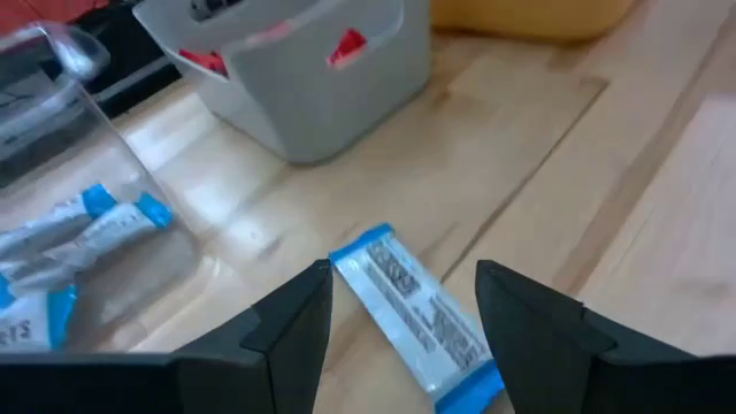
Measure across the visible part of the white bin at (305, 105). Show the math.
Actual span: about 17.5 cm
Opposite edges: (188, 81), (426, 81)
Span in pixels = 426 - 188 = 238 px
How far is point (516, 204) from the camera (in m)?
0.173
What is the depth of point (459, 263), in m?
0.160
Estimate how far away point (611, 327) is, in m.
0.066
